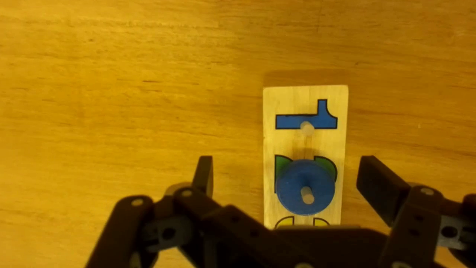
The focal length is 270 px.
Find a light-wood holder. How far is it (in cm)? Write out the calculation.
Position in the image: (286, 145)
Endpoints: (263, 156), (344, 156)
Span in the image = 344 − 263 = 81 px
True span ≈ 5.5 cm
Distance from the camera = focal length × true span / span in the image = 270 × 5.5 / 81 = 18.3 cm
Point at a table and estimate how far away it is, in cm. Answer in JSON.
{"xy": [130, 112], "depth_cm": 19.8}
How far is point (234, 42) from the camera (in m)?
0.180
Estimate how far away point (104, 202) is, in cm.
21.7
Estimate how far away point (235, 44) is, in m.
0.180
